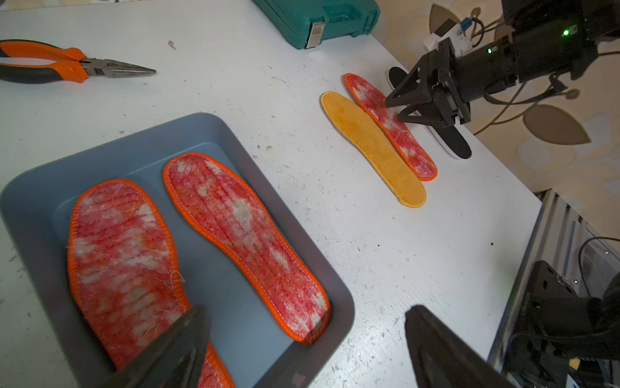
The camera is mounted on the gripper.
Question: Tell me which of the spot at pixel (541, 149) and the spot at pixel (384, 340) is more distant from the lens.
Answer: The spot at pixel (541, 149)

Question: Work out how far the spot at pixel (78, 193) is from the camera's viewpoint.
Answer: 21.3 cm

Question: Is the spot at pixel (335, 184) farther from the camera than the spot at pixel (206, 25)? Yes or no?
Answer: No

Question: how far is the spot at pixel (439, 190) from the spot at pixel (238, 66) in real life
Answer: 38.9 cm

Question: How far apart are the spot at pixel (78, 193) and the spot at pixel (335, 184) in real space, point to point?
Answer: 28.5 cm

